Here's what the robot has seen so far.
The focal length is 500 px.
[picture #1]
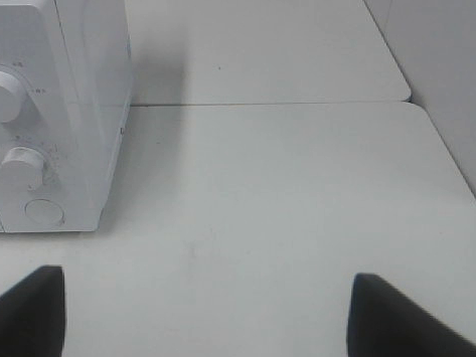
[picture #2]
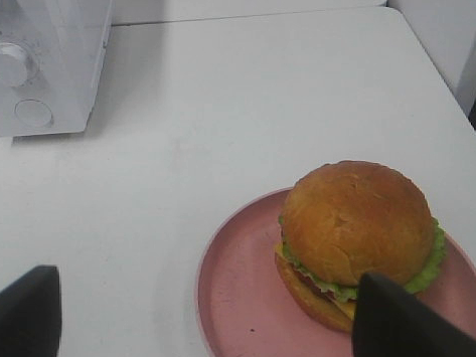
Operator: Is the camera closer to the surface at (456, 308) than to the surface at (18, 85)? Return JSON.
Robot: {"answer": true}
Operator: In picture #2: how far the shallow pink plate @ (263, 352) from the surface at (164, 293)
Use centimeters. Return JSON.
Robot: {"answer_cm": 9.2}
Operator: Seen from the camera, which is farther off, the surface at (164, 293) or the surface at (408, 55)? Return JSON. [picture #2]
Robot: {"answer": "surface at (408, 55)"}
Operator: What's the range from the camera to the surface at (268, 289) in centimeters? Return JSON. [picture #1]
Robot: {"answer_cm": 45.9}
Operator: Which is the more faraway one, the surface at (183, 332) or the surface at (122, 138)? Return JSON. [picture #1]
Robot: {"answer": "surface at (122, 138)"}
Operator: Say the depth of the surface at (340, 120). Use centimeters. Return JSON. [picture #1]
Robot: {"answer_cm": 63.9}
